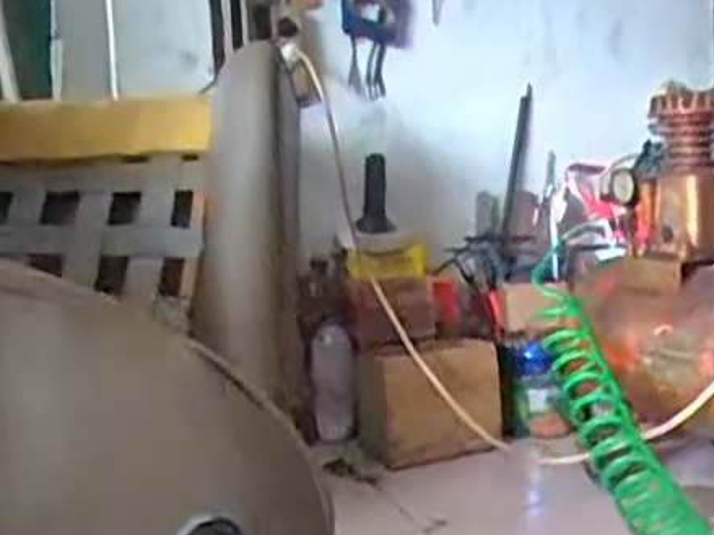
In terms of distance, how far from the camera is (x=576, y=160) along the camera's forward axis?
2.041m

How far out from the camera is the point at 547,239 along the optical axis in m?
1.800

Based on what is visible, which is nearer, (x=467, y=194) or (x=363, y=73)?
(x=363, y=73)

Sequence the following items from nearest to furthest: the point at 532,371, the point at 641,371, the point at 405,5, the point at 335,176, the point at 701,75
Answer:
the point at 641,371 < the point at 532,371 < the point at 335,176 < the point at 405,5 < the point at 701,75

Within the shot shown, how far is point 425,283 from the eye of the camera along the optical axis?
69.39 inches

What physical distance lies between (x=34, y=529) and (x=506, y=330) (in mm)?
1261

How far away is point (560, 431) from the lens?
1550mm

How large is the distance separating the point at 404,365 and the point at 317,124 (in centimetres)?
46.8

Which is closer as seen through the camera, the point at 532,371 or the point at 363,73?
the point at 532,371

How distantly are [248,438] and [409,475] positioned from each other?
39.69 inches

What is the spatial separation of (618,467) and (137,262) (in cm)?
68.3

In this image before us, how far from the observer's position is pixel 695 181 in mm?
1296

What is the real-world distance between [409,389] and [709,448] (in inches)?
17.96

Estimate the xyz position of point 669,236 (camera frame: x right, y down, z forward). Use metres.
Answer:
(0.429, -0.042, 1.303)

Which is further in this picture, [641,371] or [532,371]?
[532,371]

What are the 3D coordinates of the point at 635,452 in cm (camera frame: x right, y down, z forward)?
(29.2, 19.5, 100.3)

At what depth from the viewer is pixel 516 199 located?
6.265 ft

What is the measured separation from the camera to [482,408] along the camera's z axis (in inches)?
61.68

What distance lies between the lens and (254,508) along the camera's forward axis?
430 millimetres

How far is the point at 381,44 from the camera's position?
1903mm

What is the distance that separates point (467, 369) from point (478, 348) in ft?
0.126

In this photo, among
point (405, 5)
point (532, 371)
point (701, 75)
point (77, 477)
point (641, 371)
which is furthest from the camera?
point (701, 75)

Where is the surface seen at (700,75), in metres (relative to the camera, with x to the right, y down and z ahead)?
(0.833, -0.467, 2.283)
